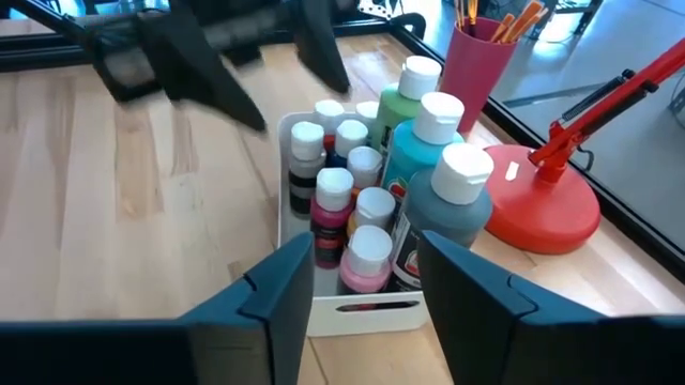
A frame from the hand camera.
> How far forward of the tool tip is the white tray at (364, 310), along the tool axis? Report lengths in cm.
9.8
